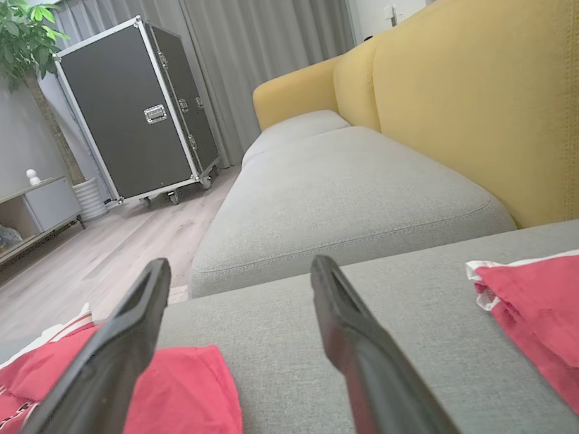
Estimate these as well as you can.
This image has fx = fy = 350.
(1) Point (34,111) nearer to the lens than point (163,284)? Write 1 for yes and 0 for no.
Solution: 0
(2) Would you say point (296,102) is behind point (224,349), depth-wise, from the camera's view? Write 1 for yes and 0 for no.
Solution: 1
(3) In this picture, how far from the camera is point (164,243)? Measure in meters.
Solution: About 1.88 m.
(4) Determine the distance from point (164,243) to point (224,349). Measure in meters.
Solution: About 1.70 m.
